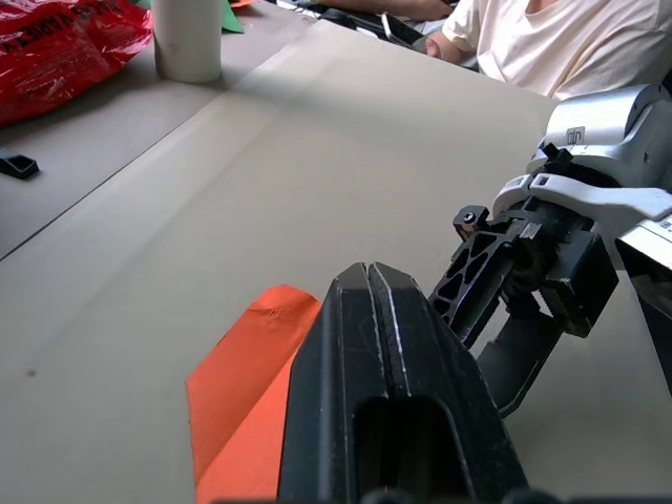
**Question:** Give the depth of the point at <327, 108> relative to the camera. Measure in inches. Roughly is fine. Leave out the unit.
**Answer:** 16

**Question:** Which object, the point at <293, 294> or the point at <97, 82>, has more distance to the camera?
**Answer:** point at <97, 82>

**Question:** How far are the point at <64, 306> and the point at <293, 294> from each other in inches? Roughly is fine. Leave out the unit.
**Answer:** 5

